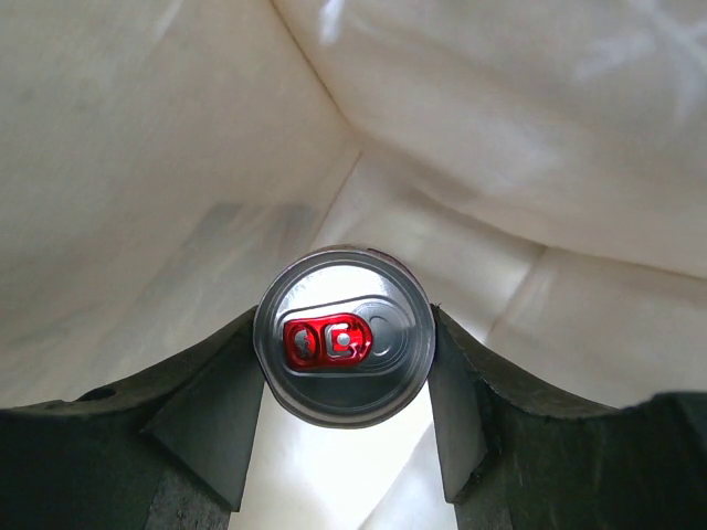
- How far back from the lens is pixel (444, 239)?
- approximately 10.0 inches
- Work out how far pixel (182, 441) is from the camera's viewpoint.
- approximately 3.0 inches
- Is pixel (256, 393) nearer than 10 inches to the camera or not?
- yes
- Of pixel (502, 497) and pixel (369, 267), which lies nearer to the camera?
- pixel (502, 497)
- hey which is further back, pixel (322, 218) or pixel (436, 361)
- pixel (322, 218)
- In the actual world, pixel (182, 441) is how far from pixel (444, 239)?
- approximately 7.8 inches
